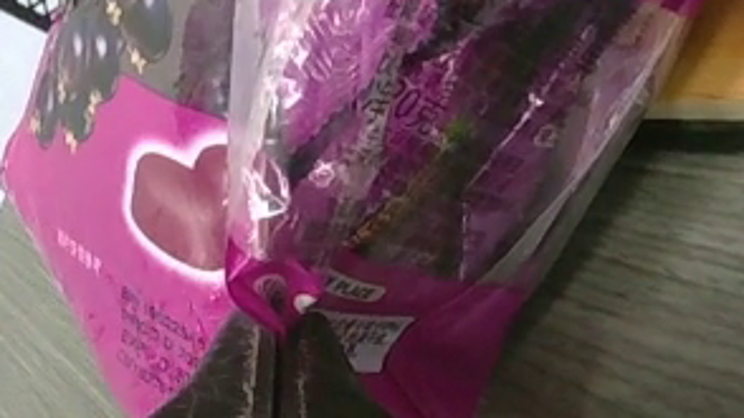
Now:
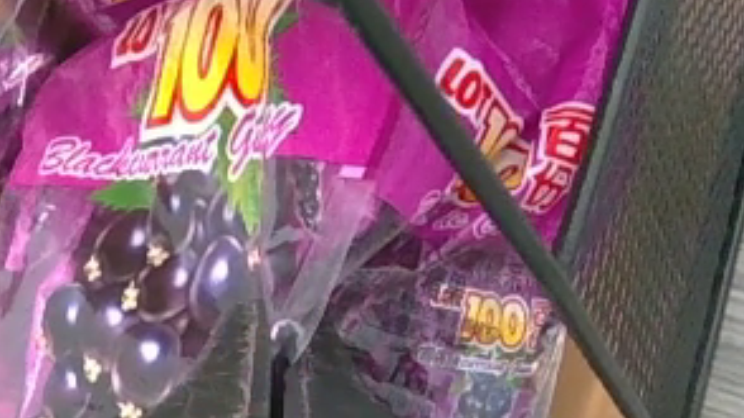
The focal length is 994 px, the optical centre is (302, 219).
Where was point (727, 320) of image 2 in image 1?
out of view
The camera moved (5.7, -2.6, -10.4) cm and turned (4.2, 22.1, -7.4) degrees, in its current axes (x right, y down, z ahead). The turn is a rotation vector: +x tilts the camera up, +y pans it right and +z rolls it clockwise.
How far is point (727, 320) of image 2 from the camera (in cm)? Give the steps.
In image 1: out of view, so can't triangulate
Estimated depth ≈ 20.6 cm
